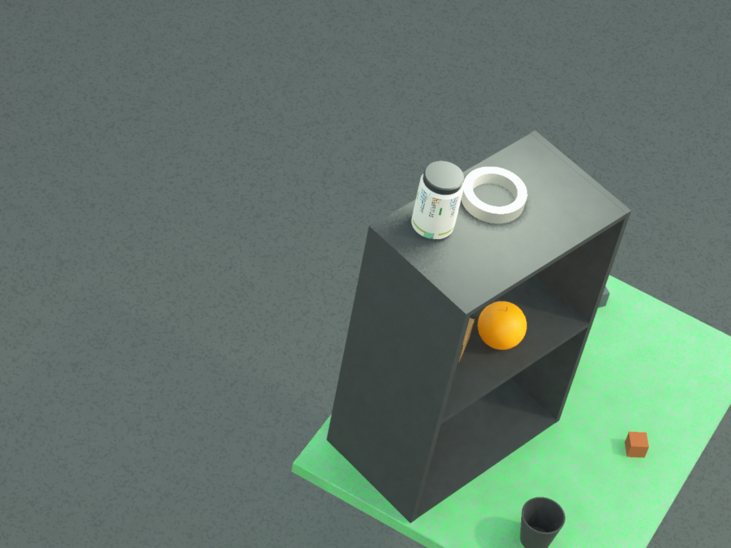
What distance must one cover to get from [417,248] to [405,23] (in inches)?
107.20

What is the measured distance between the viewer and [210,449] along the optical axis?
4.65 m

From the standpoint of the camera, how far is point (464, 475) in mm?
3554

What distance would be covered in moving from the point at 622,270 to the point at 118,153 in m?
1.39

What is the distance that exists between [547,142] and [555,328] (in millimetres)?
337

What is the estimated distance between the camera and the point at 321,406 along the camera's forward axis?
15.689 ft

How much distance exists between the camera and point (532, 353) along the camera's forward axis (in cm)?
339.3

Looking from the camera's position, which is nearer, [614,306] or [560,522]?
[560,522]

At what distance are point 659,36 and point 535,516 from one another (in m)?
2.71

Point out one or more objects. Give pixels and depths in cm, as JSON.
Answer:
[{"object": "block", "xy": [637, 444], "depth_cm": 362.5}]

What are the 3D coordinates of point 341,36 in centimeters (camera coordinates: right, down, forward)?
(-6.9, -69.0, 568.6)

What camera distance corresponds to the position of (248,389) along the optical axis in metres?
4.79

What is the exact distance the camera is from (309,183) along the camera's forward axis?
5.28m

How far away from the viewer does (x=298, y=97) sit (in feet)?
18.02

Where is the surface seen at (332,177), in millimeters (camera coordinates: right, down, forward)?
(-90, -262, 5304)

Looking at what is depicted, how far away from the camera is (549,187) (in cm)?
326.3

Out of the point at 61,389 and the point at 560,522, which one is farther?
the point at 61,389

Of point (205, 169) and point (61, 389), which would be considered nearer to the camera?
point (61, 389)
